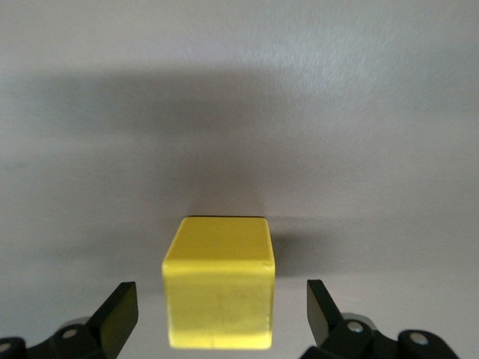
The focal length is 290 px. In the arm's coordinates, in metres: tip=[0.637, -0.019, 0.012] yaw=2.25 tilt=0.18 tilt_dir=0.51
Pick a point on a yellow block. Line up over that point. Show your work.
Yellow block: pixel (218, 295)
Spot straight below the gripper: (222, 286)
Error right in the picture: about 0.001 m
Error up in the picture: about 0.019 m (measured parallel to the ground, though from here the point appears below the landing spot)
Picture right, in the arm's axes = (cos(yaw), sin(yaw)) = (cos(2.25), sin(2.25)) = (-0.628, 0.778)
Picture up, in the arm's axes = (-sin(yaw), cos(yaw)) = (-0.778, -0.628)
Move = error right * picture right + error up * picture up = 0.001 * (-0.628, 0.778) + 0.019 * (-0.778, -0.628) = (-0.015, -0.011) m
New position = tip + move = (0.637, -0.019) + (-0.015, -0.011) = (0.622, -0.030) m
Distance to move = sqrt((-0.015)^2 + (-0.011)^2) = 0.019 m
Already lined up (within 0.02 m)? 0.019 < 0.02, so yes
